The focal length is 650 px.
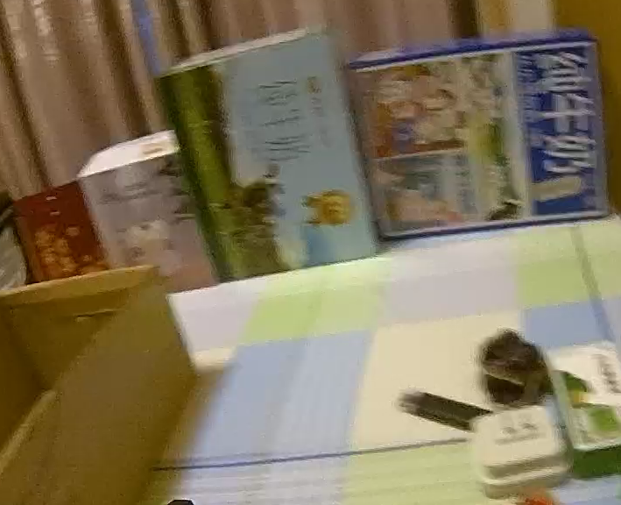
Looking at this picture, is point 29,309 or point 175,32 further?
point 175,32

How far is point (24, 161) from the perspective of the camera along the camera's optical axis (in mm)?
1756

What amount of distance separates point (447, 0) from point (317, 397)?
123.9 cm

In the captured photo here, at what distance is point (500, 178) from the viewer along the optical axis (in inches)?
29.50

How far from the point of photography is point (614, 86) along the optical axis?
2.520ft

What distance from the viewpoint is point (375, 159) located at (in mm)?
775

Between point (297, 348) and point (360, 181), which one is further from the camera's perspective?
point (360, 181)

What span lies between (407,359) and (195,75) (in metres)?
0.387

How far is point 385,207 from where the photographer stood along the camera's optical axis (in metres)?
0.799

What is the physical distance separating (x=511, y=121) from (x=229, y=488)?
0.501 m

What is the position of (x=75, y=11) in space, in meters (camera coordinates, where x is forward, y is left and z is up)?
(1.623, 0.650, 0.661)

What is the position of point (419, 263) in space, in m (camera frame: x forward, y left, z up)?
(0.750, -0.125, -0.012)

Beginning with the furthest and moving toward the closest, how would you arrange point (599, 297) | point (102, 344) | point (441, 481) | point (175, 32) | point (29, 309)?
point (175, 32) → point (29, 309) → point (599, 297) → point (102, 344) → point (441, 481)

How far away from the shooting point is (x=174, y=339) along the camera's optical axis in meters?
0.604

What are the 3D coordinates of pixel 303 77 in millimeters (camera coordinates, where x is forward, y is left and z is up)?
(702, 12, 191)

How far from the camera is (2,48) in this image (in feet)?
5.406

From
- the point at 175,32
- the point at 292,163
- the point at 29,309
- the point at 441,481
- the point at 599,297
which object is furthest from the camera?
the point at 175,32

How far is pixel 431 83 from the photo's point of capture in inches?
28.44

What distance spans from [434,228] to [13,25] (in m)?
1.429

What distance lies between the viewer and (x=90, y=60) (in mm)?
1680

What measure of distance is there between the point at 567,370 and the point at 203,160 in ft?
1.555

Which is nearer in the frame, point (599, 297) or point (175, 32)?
point (599, 297)

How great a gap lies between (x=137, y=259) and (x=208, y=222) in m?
0.111
